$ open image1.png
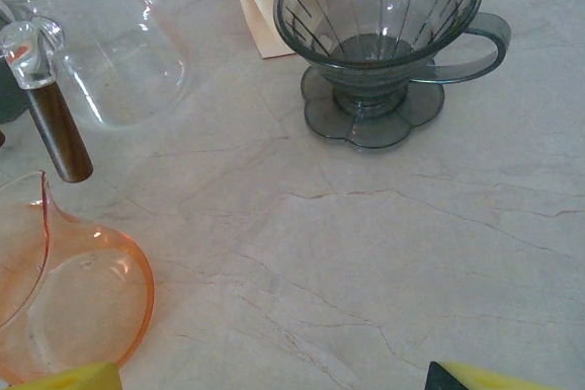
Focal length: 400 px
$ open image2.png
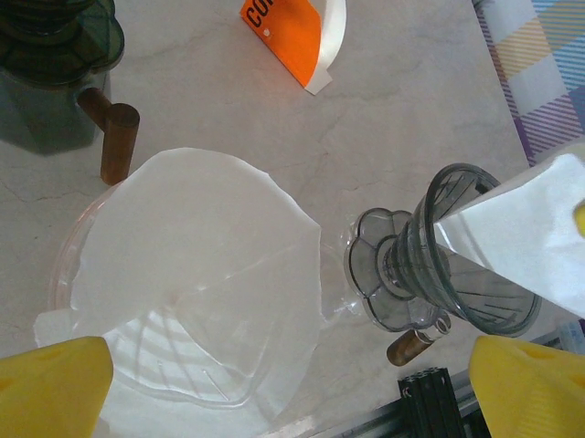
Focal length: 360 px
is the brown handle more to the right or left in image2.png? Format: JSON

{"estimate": "right"}

